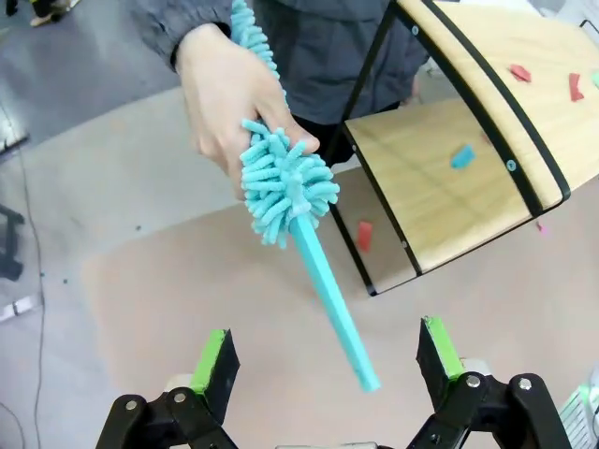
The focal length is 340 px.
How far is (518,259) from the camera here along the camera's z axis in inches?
22.00

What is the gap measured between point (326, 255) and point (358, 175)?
154 millimetres

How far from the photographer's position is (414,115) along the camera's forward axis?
0.41 meters

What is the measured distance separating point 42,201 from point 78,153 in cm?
30.1

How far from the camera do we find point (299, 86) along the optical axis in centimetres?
57.7

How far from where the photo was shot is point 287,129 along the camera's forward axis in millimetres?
247

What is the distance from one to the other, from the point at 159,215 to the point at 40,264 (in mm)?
639

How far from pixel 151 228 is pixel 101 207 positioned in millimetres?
284

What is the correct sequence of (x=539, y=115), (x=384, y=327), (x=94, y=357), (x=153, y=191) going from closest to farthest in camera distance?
1. (x=539, y=115)
2. (x=384, y=327)
3. (x=94, y=357)
4. (x=153, y=191)

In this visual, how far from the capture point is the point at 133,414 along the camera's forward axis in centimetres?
8.0

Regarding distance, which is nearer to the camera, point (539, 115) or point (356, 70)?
point (539, 115)

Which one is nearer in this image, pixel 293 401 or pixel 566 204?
pixel 293 401

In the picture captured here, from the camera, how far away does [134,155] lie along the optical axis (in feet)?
4.75

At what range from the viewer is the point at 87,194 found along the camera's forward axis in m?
1.36

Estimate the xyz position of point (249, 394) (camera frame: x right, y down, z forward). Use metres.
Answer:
(-0.073, 0.224, 0.425)

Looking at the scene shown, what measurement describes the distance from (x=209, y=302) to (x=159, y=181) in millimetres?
1140

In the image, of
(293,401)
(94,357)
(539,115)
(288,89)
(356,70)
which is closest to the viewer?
(539,115)

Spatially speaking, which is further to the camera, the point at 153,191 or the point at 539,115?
the point at 153,191

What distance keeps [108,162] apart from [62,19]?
155.8cm

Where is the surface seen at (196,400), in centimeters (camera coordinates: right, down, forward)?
(-3.2, 5.1, 9.0)

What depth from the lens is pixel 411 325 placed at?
0.49m

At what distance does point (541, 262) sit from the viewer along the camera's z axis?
0.57 meters

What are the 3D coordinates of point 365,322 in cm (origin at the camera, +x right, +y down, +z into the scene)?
(9.2, 13.5, 48.2)
